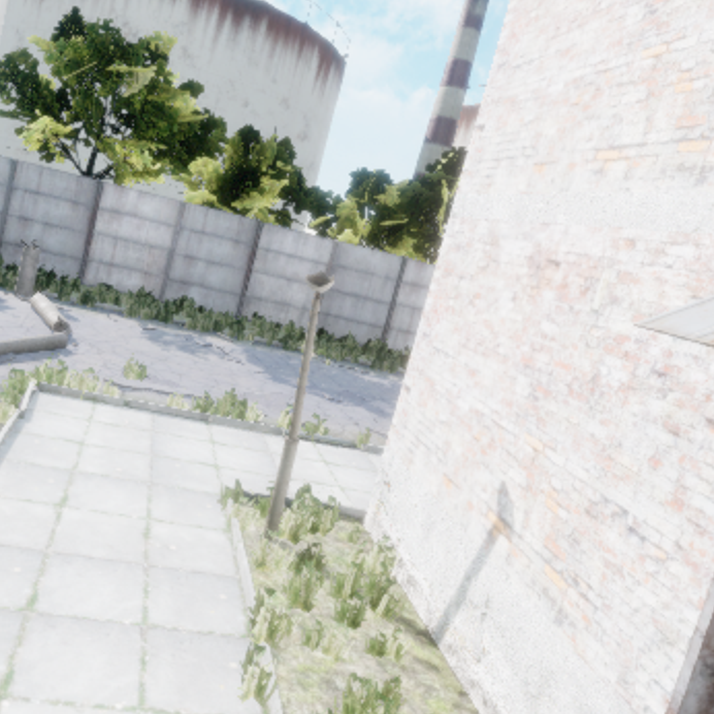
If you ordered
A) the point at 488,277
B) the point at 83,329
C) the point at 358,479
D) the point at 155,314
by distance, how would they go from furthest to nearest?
the point at 155,314
the point at 83,329
the point at 358,479
the point at 488,277

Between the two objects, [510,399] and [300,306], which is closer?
[510,399]

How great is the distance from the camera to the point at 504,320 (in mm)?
7105

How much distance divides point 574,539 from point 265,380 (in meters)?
11.3

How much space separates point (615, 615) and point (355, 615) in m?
2.73

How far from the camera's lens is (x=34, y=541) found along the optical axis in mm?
6584

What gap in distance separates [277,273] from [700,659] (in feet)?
72.5

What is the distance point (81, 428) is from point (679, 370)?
8.17m

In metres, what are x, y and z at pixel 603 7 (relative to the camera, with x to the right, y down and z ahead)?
(2.35, -3.41, 6.48)

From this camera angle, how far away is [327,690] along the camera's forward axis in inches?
233

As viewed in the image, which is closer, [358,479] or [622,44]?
[622,44]

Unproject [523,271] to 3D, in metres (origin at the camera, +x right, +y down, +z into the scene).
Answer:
(1.65, -0.91, 6.95)

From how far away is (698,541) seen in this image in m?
4.55

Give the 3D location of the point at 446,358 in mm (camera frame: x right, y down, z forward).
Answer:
(1024, -27, 8141)

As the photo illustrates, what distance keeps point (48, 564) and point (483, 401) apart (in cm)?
468

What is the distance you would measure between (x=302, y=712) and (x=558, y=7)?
7.39 meters

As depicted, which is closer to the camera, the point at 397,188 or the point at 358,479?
the point at 358,479

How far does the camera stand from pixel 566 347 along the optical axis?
6.09m

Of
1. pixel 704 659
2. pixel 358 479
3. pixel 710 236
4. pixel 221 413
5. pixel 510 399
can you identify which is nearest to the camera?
pixel 704 659

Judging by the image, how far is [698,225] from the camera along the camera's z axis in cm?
497

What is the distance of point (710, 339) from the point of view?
2635 millimetres

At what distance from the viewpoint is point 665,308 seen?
5.13 meters

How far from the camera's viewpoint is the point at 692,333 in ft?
8.95
